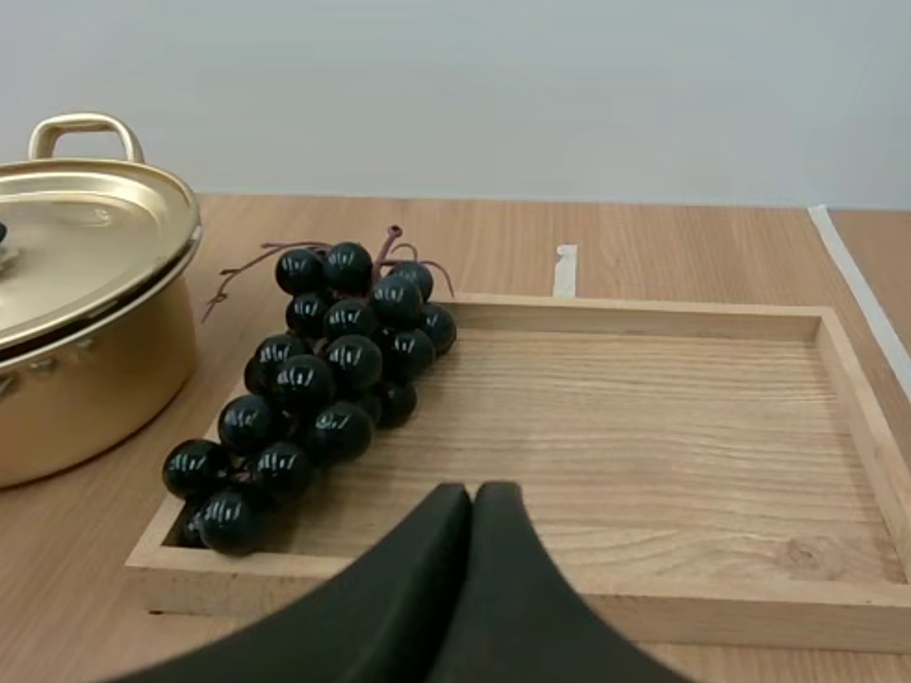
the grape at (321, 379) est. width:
1.9 cm
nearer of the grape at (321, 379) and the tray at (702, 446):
the grape
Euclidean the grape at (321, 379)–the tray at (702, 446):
14.7 cm
